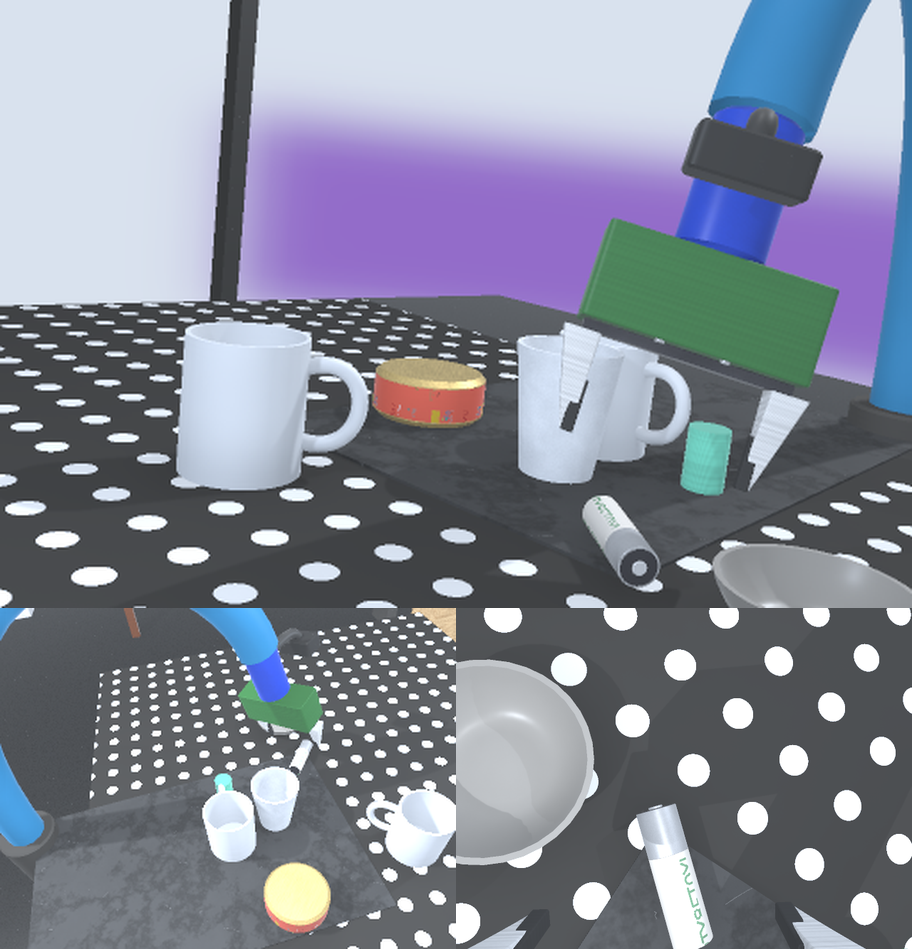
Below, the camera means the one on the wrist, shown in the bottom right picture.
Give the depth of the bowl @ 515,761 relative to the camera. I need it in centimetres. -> 17.9 cm.
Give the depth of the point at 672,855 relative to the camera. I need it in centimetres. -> 17.1 cm.
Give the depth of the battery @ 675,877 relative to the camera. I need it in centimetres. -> 17.0 cm.
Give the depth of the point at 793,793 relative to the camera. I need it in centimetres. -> 21.1 cm.
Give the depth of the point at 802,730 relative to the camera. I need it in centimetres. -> 21.7 cm.
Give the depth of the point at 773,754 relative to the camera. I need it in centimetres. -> 21.2 cm.
